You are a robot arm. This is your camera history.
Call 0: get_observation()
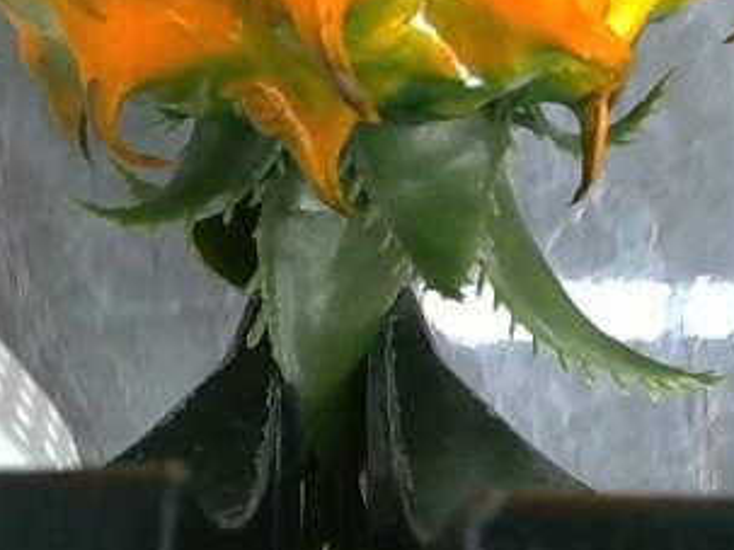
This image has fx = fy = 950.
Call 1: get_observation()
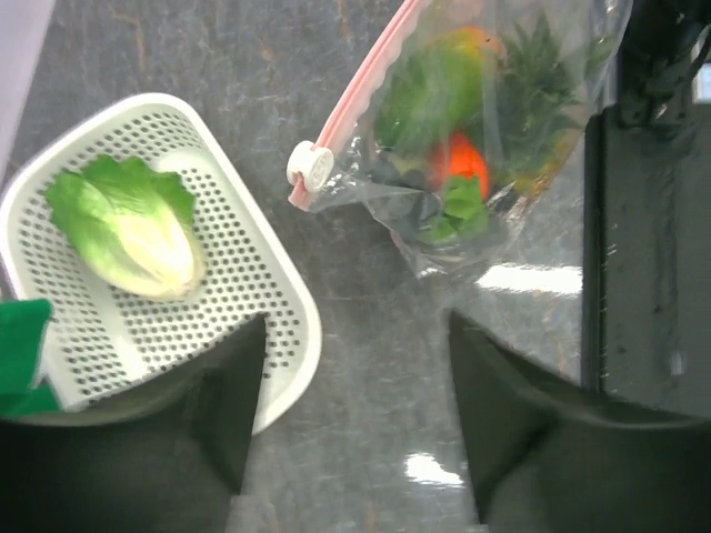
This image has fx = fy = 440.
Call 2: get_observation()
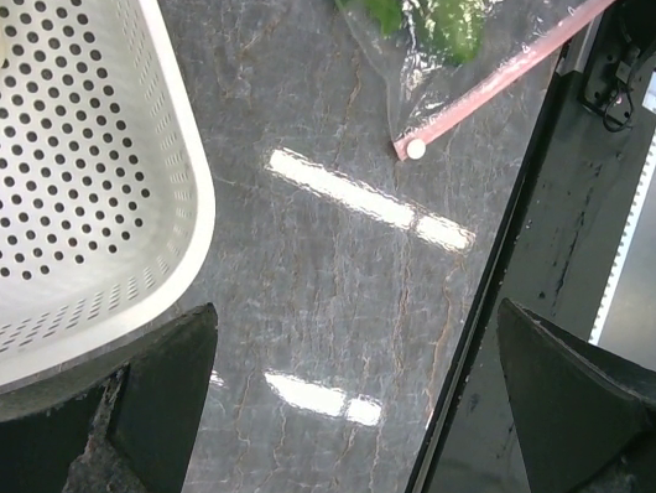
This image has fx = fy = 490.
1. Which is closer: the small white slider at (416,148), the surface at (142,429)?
The surface at (142,429)
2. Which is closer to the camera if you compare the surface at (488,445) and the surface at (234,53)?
The surface at (234,53)
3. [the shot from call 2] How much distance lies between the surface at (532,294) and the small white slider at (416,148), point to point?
17.3cm
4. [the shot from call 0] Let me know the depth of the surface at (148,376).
28.5cm
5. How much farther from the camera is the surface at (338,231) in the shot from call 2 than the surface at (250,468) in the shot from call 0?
30.4cm
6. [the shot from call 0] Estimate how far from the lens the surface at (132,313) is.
27.9cm
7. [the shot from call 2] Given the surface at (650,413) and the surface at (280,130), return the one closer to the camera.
The surface at (650,413)
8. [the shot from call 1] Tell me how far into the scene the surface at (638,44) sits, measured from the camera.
43.4cm
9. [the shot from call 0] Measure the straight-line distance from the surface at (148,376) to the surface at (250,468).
21.2cm
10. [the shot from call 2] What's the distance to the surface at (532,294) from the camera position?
43.3cm
